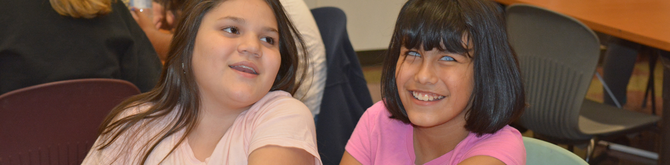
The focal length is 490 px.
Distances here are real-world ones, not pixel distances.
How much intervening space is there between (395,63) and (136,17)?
121cm

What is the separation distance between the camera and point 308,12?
175 cm

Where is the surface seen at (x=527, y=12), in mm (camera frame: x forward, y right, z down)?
(1747, 693, -251)

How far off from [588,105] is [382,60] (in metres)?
1.33

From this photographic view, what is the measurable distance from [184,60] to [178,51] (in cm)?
3

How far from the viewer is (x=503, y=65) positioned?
0.96m

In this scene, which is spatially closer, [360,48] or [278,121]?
[278,121]

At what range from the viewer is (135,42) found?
5.11 ft

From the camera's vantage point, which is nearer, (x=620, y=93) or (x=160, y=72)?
(x=160, y=72)

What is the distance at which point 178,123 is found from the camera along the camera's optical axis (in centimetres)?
115

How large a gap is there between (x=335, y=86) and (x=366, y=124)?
450 mm

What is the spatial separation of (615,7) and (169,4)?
6.10ft

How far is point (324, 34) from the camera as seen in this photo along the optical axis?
1.84 m

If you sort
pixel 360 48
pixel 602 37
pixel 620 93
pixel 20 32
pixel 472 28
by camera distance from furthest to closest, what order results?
1. pixel 360 48
2. pixel 620 93
3. pixel 602 37
4. pixel 20 32
5. pixel 472 28

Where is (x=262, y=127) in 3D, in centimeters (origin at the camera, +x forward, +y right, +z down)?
(103, -15, 9)

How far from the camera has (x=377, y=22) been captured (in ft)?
13.3

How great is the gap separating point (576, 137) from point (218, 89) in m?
1.37

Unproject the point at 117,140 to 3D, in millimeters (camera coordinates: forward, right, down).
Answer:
(1186, -533, 142)

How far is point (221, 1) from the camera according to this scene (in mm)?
1109

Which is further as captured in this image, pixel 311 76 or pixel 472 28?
pixel 311 76

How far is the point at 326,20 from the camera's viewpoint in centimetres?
187

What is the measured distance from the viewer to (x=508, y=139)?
100 centimetres

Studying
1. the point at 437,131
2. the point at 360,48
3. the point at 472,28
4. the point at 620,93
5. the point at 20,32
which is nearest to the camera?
the point at 472,28
